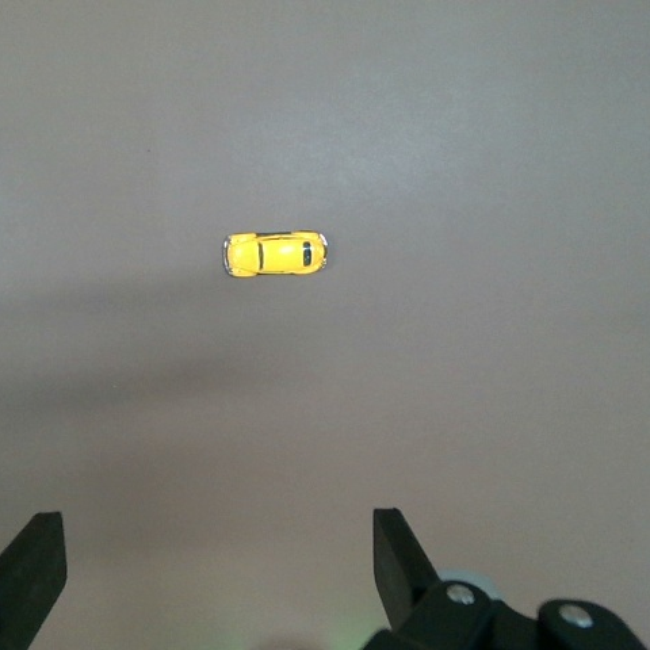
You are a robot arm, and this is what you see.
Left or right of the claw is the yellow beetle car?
right
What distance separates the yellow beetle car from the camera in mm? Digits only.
575
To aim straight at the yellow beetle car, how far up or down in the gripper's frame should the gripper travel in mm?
up by 94
